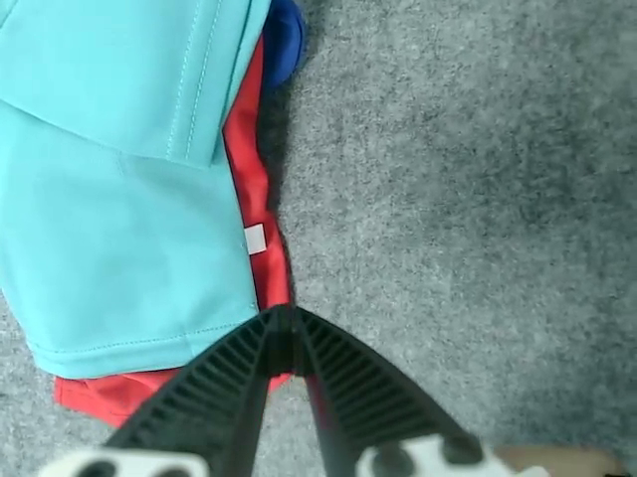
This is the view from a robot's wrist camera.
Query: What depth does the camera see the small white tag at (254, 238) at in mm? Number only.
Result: 215
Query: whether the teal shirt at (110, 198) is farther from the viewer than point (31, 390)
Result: No
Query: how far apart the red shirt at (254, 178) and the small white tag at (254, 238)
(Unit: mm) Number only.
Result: 29
